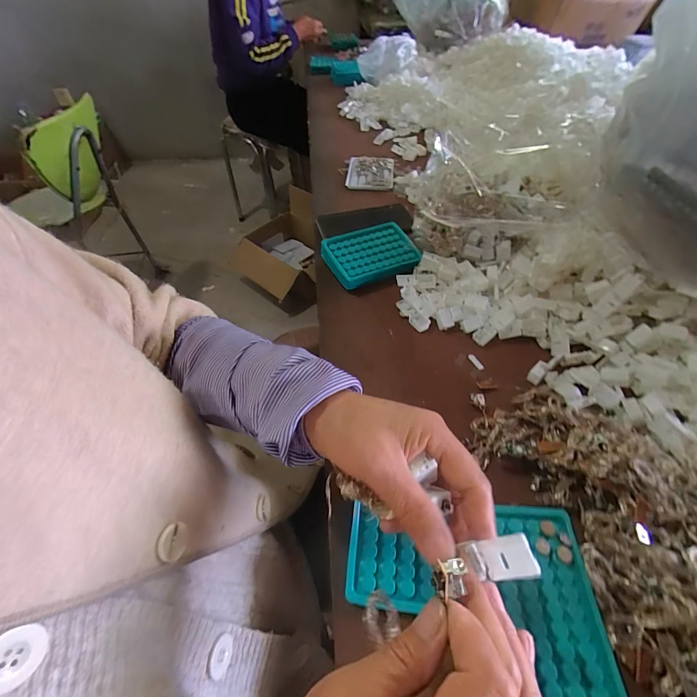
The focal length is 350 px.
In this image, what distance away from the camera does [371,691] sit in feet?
0.489

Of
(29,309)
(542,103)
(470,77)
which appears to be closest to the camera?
(29,309)

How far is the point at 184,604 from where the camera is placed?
0.232m

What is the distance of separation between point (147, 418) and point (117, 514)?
5.8 centimetres

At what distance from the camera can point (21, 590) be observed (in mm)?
156

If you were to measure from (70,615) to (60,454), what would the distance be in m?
0.080

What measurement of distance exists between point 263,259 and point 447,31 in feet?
3.645

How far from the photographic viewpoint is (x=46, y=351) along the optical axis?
0.190m

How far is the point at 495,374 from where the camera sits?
0.418 m

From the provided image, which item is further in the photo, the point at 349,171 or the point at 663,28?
the point at 349,171

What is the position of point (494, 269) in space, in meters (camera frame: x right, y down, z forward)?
(0.207, -0.113, 0.496)

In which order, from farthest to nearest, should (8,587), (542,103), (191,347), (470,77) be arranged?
(470,77)
(542,103)
(191,347)
(8,587)

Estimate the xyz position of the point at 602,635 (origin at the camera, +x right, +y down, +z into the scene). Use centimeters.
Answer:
(18.7, 21.2, 25.7)

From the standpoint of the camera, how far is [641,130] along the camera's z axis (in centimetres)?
37.2

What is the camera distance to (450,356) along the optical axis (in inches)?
17.29

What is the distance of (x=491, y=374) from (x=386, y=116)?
34.67 inches

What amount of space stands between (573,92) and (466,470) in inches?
33.43

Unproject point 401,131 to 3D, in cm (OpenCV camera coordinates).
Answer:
(13.4, -54.9, 88.5)

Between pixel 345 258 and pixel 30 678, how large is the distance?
48.5cm

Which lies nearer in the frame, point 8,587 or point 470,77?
point 8,587

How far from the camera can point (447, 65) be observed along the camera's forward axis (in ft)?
4.006

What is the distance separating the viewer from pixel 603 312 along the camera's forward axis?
43.6 cm

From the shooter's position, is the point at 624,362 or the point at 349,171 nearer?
the point at 624,362
